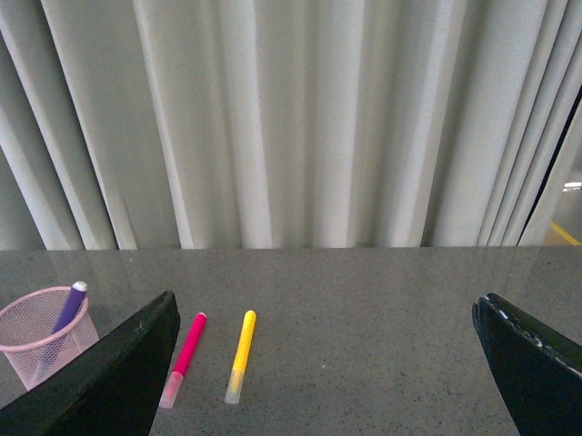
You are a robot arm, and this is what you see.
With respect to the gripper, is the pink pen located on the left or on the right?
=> Left!
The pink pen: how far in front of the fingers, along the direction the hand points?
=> I'd say 20.1 cm.
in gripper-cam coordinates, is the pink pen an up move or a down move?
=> Down from the camera's view.
